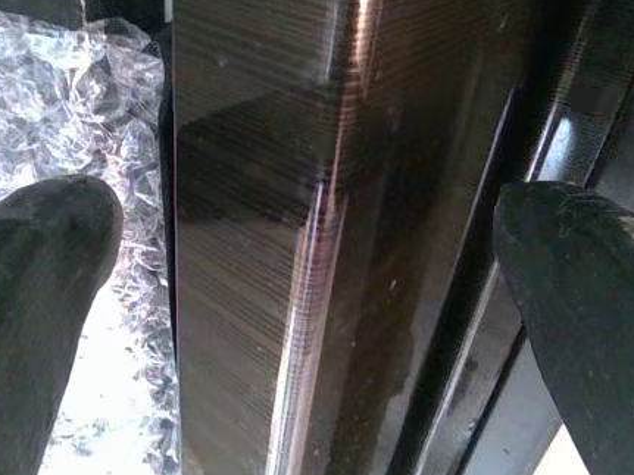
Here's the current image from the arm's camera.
Query: How distant is the point at (439, 293) from the point at (47, 230)?
[A] 17.5 cm
[B] 4.2 cm
[C] 8.6 cm
Result: C
Query: How distant is the point at (350, 18) from the point at (108, 463)?
[A] 64.0 cm
[B] 14.1 cm
[C] 136.4 cm
[D] 30.0 cm
Result: B
Query: How distant is the point at (69, 271) from the point at (430, 265)?
[A] 7.3 cm
[B] 10.5 cm
Result: A
